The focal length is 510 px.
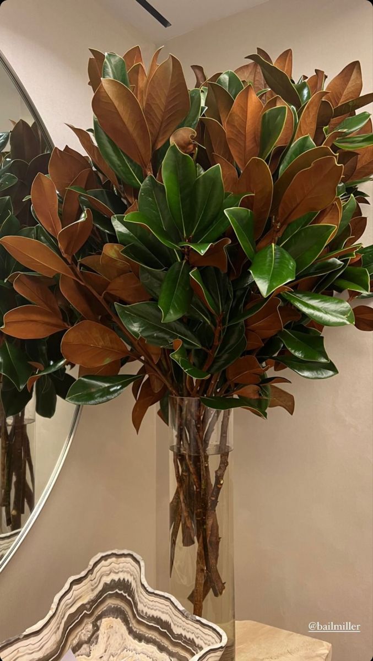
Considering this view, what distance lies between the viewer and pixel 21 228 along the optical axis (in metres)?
1.00

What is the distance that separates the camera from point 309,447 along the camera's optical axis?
1276 millimetres

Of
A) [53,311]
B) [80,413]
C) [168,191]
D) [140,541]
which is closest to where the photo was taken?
[168,191]

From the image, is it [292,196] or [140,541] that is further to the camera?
[140,541]

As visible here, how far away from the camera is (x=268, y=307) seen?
81 cm

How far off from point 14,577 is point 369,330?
0.91m

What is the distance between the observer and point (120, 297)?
83 centimetres

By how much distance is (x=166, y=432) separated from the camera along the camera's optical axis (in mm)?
1494

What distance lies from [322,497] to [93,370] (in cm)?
70

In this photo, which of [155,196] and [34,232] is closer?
[155,196]

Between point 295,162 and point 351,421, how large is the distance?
733 millimetres

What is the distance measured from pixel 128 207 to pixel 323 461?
78 centimetres

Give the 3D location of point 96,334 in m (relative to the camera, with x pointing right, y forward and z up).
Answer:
(-0.14, 0.81, -0.01)

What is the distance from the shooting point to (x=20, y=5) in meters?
1.12

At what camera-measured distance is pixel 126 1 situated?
135 centimetres

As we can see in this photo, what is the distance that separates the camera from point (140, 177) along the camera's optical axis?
81cm

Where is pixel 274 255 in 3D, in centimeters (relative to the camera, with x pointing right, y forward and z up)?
(11, 65, 10)

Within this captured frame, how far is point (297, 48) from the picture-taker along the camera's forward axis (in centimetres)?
131

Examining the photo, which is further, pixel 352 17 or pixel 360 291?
pixel 352 17

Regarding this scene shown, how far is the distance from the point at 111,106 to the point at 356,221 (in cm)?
59

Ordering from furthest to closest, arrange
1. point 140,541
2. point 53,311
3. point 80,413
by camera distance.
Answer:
point 140,541 → point 80,413 → point 53,311

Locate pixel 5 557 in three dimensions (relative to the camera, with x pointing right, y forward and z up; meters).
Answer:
(-0.36, 1.02, -0.46)

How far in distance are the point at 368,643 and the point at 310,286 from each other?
0.88 meters
